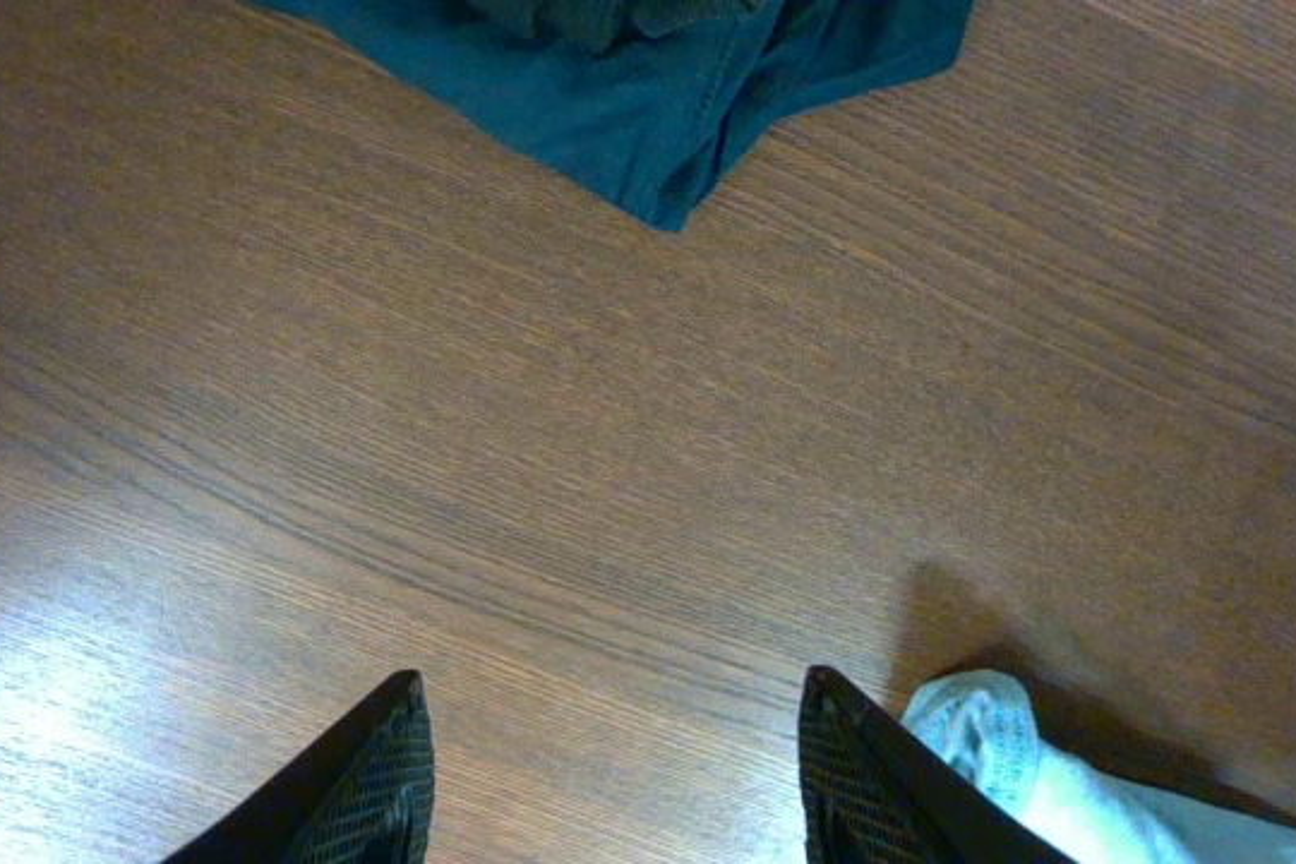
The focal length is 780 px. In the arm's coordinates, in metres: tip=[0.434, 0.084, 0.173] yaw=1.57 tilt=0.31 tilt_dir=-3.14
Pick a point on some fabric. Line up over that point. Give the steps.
Fabric: at (644, 116)
Going straight down, the gripper lands at: (621, 456)
Gap right in the picture ≈ 0.006 m
Gap up in the picture ≈ 0.105 m
Picture right, in the arm's axes = (cos(yaw), sin(yaw)) = (cos(1.57), sin(1.57)) = (0.001, 1.000)
Picture up, in the arm's axes = (-sin(yaw), cos(yaw)) = (-1.000, 0.001)
Move = gap right · picture right + gap up · picture up = 0.006 · (0.001, 1.000) + 0.105 · (-1.000, 0.001) = (-0.105, 0.006) m
Goal = tip + move = (0.434, 0.084) + (-0.105, 0.006) = (0.329, 0.090) m
Length of the move = √((-0.105)² + 0.006²) = 0.105 m
Lined up before the move (within 0.02 m)? 0.105 ≥ 0.02, so no
